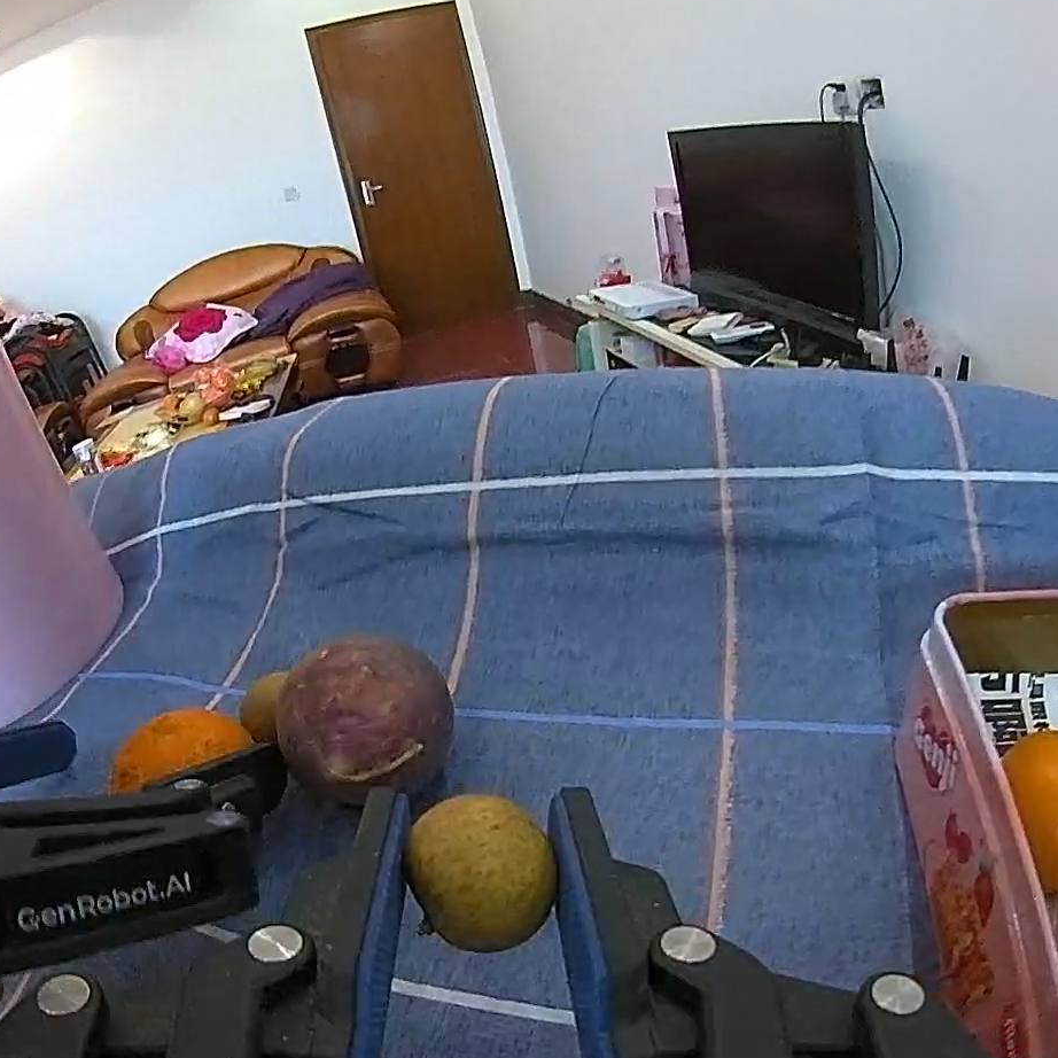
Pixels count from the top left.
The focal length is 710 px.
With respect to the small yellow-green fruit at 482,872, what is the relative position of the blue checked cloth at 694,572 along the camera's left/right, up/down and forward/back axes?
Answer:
7.2 centimeters right, 5.5 centimeters up, 12.5 centimeters forward
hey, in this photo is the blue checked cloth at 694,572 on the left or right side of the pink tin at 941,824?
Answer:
Left
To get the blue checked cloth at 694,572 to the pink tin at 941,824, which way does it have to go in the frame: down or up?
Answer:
Down
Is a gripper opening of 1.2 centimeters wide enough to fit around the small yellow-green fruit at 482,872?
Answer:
No
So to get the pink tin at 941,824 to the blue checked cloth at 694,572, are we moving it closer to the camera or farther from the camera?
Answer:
Farther
